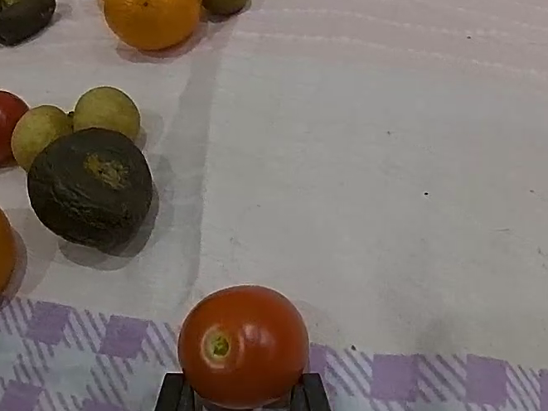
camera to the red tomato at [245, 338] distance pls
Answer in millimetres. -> 108 millimetres
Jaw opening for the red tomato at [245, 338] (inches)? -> 1.1 inches
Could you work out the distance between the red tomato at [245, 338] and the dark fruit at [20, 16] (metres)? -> 0.205 metres
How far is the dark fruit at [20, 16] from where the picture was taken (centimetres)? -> 21.5 centimetres
